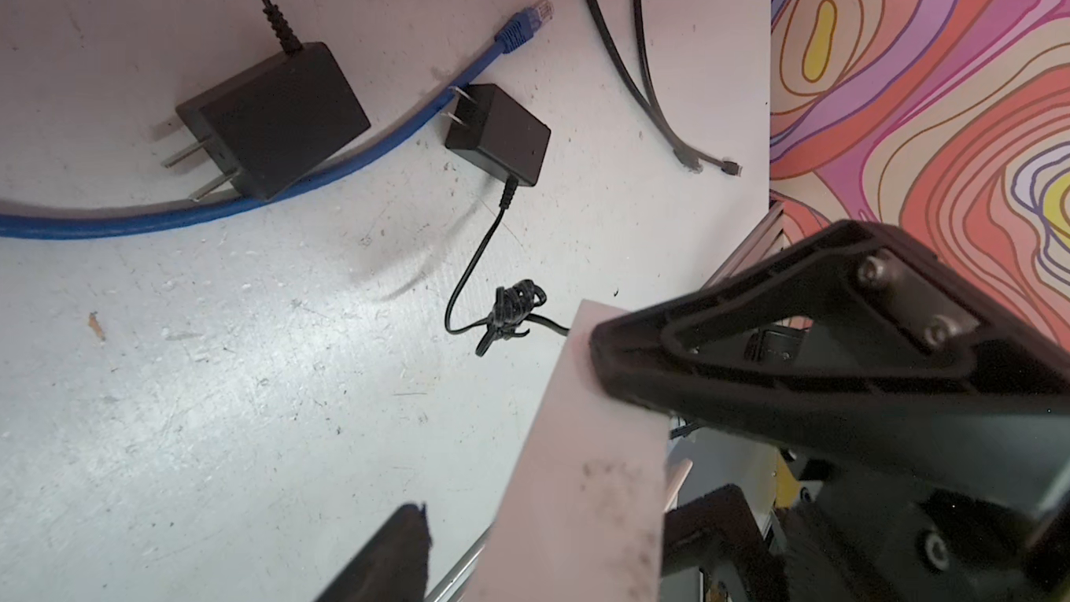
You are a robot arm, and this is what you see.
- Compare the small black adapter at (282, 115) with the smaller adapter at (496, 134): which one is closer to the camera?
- the small black adapter
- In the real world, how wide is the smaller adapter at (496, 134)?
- approx. 2.1 inches
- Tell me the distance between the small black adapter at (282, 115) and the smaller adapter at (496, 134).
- approx. 4.1 inches
